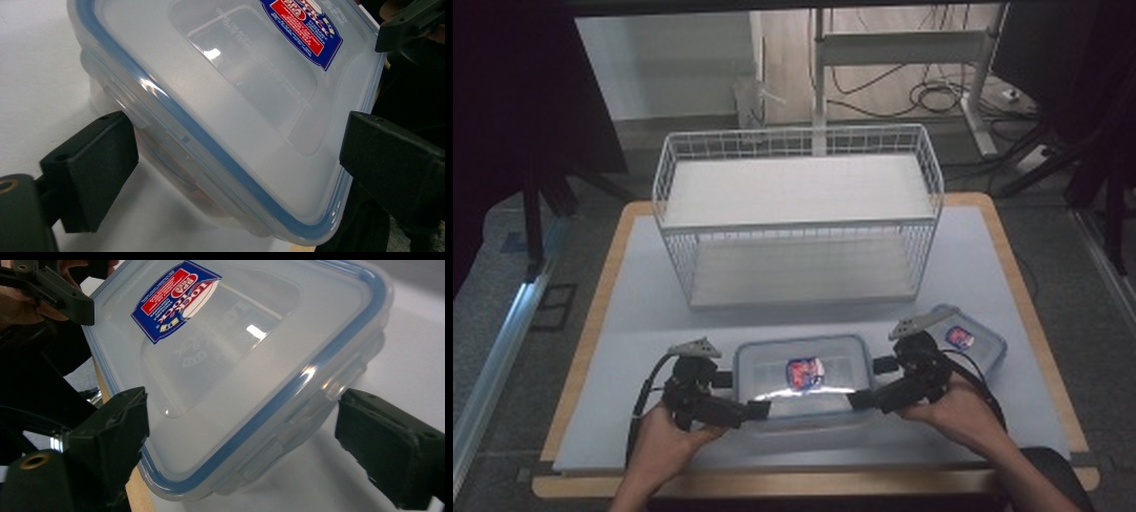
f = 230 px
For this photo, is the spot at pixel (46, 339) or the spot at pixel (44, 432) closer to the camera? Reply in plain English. The spot at pixel (46, 339) is nearer the lens.
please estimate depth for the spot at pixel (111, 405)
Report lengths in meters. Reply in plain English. The spot at pixel (111, 405) sits about 0.079 m away.
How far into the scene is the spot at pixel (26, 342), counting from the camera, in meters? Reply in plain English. About 0.328 m from the camera.
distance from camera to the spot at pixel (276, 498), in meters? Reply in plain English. I'd say 0.129 m.
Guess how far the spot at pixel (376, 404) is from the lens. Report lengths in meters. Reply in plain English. 0.073 m, roughly.
